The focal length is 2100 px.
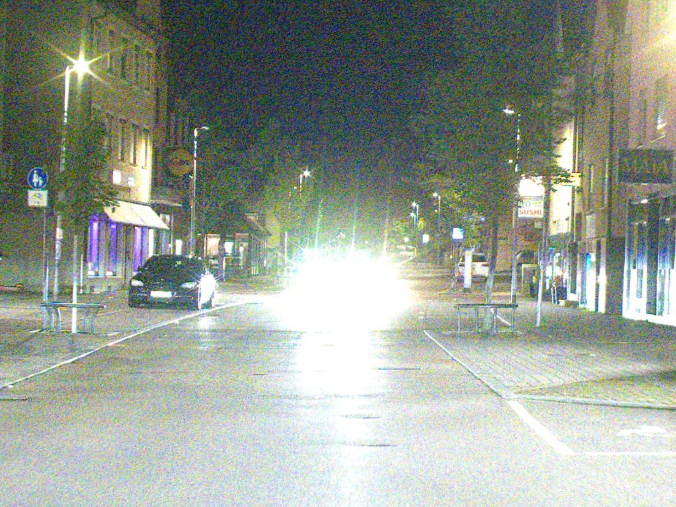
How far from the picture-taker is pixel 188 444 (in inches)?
687

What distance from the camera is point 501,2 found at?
4126 cm

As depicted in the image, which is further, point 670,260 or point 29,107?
point 29,107

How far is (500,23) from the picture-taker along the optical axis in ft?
136

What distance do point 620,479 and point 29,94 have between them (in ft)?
177

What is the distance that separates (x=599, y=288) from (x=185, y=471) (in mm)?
47043

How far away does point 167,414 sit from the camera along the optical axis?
67.3 feet

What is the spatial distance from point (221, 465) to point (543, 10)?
88.8ft

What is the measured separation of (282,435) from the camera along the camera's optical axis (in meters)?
18.5

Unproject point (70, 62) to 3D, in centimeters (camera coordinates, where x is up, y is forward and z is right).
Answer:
(609, 6720, -857)

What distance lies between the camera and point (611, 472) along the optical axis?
15.6 m

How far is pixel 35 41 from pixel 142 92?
624 centimetres

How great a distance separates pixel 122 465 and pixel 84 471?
664 millimetres

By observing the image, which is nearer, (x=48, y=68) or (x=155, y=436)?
(x=155, y=436)

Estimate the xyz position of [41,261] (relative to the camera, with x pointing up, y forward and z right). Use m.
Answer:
(-0.25, 67.22, -9.47)

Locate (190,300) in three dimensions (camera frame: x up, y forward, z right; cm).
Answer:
(-123, 5490, -386)

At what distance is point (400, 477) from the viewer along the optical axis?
14.9m

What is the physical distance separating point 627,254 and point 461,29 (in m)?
15.8

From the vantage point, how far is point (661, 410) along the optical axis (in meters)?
21.6

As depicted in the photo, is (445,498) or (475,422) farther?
(475,422)

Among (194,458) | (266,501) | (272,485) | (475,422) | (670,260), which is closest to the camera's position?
(266,501)

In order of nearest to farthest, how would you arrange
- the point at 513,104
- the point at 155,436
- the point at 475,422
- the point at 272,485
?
the point at 272,485 < the point at 155,436 < the point at 475,422 < the point at 513,104

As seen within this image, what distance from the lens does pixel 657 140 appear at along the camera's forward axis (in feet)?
168
